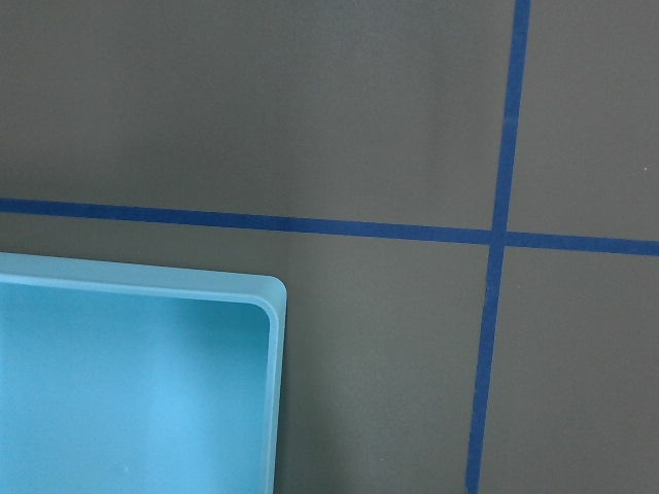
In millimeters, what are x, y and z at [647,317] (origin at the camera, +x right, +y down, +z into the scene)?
(226, 52, 337)

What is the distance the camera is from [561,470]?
0.352m

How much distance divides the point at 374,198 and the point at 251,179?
0.087 meters

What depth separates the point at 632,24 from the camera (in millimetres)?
315

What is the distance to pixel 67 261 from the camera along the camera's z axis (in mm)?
324

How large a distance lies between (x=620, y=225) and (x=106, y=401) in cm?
38.8

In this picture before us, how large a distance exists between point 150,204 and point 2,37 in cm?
15.2

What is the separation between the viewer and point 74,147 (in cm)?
33.4

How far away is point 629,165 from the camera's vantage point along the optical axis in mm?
326

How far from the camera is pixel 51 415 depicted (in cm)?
34.8

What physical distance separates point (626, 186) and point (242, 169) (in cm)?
26.7

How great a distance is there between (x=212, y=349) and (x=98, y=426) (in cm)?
10.4

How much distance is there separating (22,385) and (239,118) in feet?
0.821

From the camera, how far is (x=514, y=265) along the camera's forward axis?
335mm

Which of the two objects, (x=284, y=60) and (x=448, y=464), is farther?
(x=448, y=464)

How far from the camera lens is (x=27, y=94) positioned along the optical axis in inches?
12.99

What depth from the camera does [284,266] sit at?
0.340m

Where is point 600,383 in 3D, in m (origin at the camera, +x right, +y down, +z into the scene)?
(0.197, 0.100, 0.344)

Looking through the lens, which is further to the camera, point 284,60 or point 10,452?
point 10,452

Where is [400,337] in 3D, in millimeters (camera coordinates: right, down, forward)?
(51, 66, 343)
